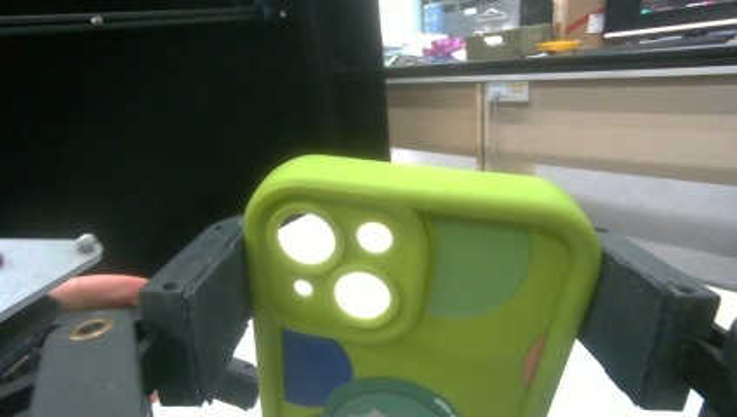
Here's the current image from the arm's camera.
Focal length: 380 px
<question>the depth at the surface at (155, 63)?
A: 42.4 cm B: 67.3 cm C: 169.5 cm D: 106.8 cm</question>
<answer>D</answer>
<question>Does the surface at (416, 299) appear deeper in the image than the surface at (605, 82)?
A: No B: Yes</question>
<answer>A</answer>
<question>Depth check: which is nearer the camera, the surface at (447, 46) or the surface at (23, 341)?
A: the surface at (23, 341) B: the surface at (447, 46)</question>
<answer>A</answer>
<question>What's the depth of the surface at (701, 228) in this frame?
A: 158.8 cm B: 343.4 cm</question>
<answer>A</answer>
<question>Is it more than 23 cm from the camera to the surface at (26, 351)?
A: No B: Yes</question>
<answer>A</answer>
